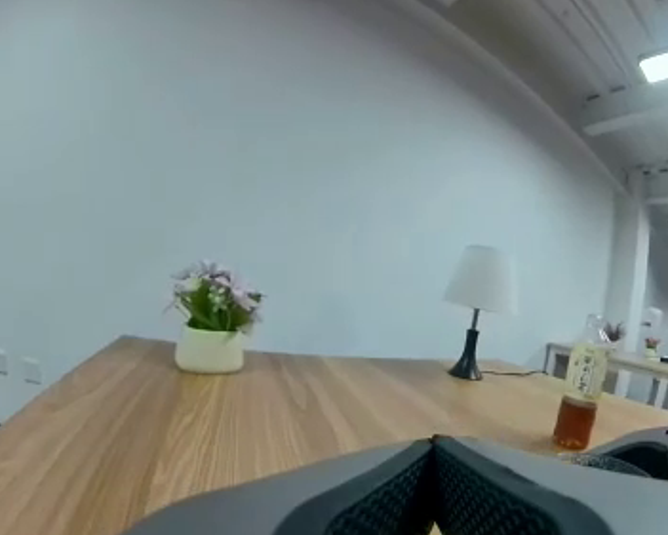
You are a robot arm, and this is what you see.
1. I need to know if point 432,208 is closer than 3 m to the camera. (yes/no)
Yes
2. With point 554,33 as zero, what's the depth of point 642,200 in m? Round it. Leave out the unit.
0.6
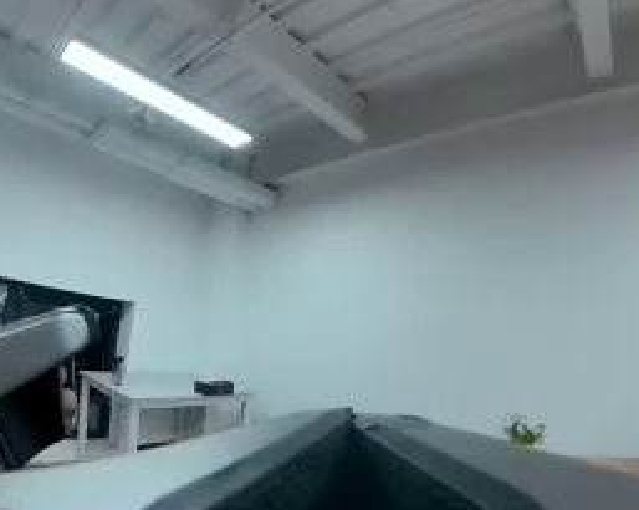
3. I need to know if point 453,247 is closer than 4 m to the camera. (yes/no)
Yes
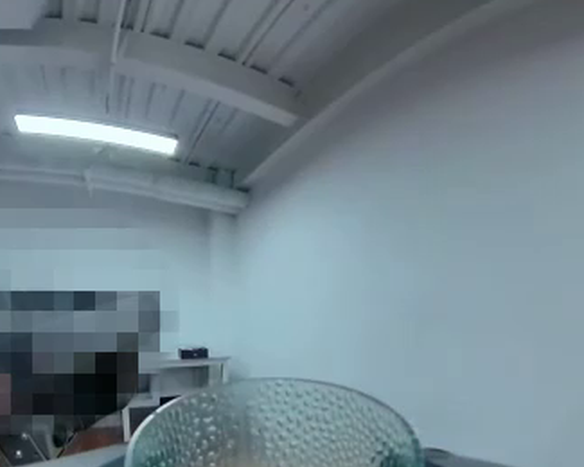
4. I need to know if point 229,214 is closer than 7 m to the camera. (yes/no)
Yes
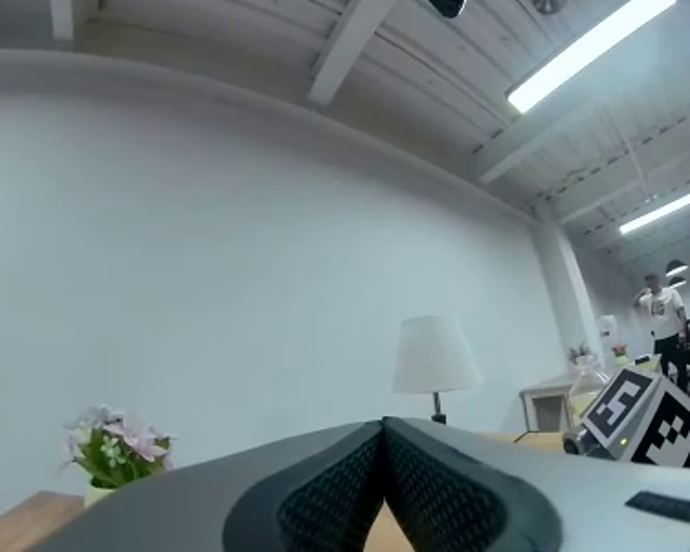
5. I need to know if point 241,446 is closer than 0.44 m to the camera. (yes/no)
No
